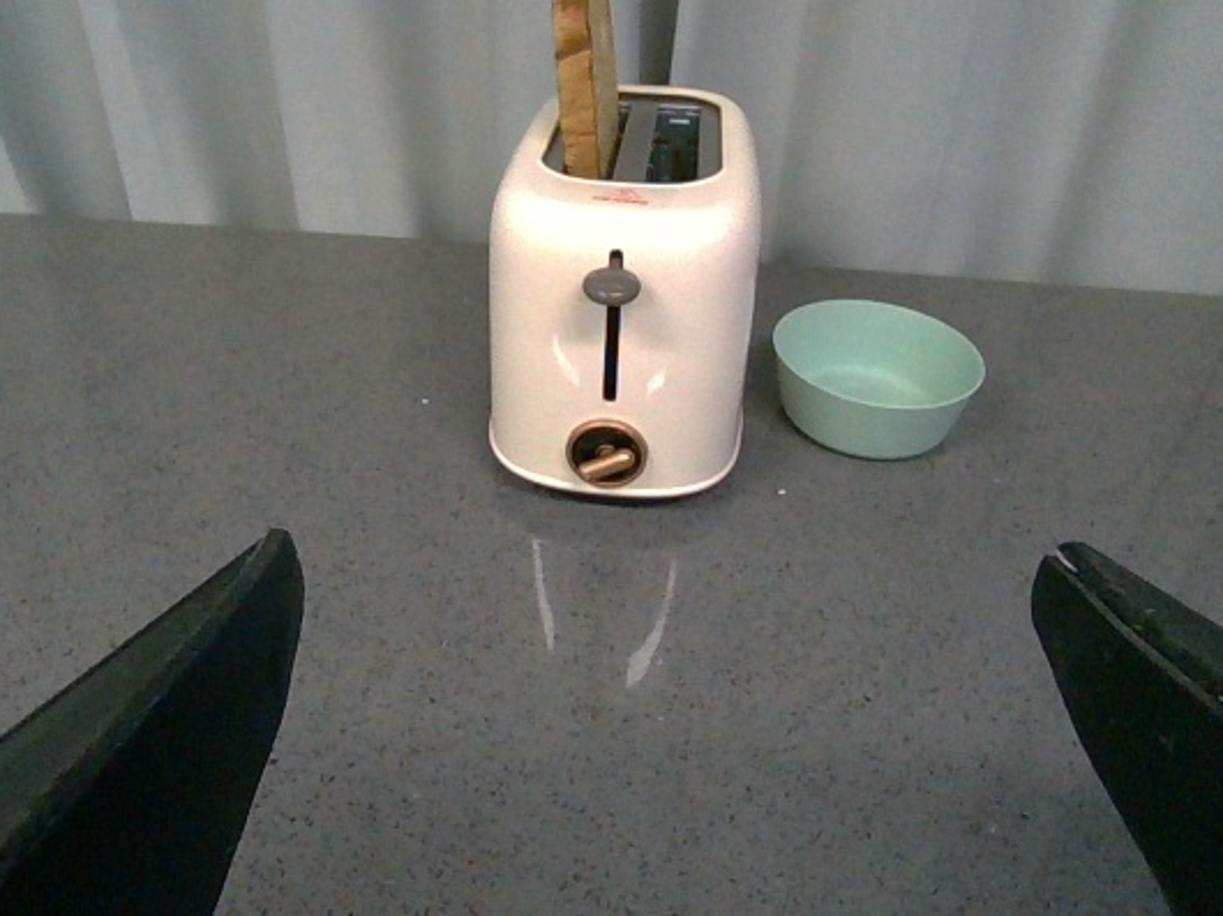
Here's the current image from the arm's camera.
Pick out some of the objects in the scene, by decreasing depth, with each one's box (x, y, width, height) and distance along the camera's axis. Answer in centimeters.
mint green bowl: [773, 300, 212, 159]; 58.5 cm
white toaster: [489, 88, 272, 410]; 37.3 cm

